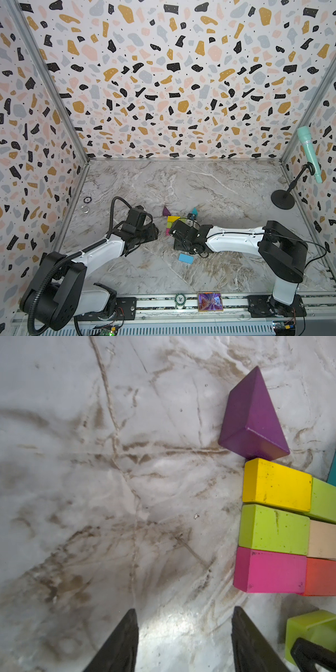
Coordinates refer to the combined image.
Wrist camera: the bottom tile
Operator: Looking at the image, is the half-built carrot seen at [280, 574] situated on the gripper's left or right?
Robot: Going by the photo, right.
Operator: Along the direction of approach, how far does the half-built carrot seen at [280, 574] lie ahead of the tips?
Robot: That'd be 4.4 centimetres.
